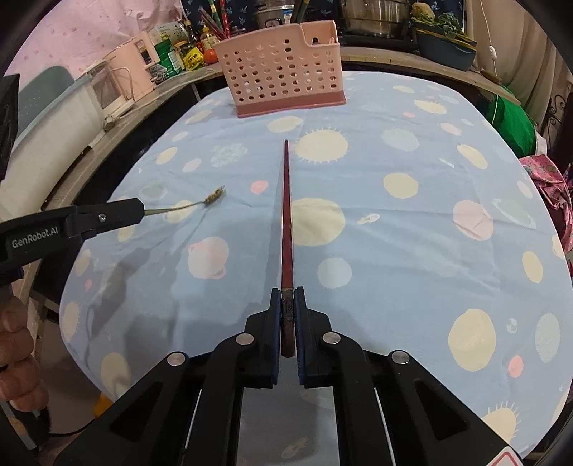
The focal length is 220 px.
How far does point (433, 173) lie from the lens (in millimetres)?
183

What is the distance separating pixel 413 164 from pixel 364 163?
0.06 m

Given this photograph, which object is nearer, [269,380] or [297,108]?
[269,380]

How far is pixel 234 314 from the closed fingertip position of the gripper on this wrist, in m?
0.05

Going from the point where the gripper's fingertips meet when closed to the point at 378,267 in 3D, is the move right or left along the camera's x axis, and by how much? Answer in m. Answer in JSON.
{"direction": "right", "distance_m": 0.063}

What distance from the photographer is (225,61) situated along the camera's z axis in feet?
0.80

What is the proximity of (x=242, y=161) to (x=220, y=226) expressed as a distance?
96 millimetres

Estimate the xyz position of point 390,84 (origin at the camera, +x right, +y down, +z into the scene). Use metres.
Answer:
(0.208, -0.318, 0.333)

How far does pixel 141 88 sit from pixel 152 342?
2.576 ft

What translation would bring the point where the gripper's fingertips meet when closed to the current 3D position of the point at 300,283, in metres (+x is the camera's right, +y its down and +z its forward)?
(0.008, -0.007, 0.025)

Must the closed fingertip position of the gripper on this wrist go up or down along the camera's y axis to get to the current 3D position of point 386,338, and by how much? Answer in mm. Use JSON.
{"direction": "down", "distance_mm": 25}

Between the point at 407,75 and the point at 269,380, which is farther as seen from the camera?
the point at 407,75

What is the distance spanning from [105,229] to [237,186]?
0.473ft

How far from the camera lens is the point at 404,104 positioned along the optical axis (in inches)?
10.76

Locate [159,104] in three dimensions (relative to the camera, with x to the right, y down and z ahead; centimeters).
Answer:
(-31.4, -33.5, 40.1)

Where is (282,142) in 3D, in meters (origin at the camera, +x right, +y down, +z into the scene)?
(-0.007, -0.122, 0.255)

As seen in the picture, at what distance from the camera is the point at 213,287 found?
0.543 feet

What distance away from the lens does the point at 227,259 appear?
177 millimetres

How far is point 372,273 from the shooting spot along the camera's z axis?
0.15 m

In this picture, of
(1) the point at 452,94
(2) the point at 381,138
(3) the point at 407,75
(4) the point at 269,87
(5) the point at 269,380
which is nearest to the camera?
(5) the point at 269,380

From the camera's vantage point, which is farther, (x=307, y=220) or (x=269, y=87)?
(x=269, y=87)

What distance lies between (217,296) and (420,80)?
598 mm

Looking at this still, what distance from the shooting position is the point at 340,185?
7.77 inches

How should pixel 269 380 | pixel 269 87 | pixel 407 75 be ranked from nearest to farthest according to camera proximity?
1. pixel 269 380
2. pixel 269 87
3. pixel 407 75

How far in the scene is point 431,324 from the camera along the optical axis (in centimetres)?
11.7

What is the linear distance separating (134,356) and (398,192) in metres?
0.28

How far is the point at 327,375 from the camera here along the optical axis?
6.4 cm
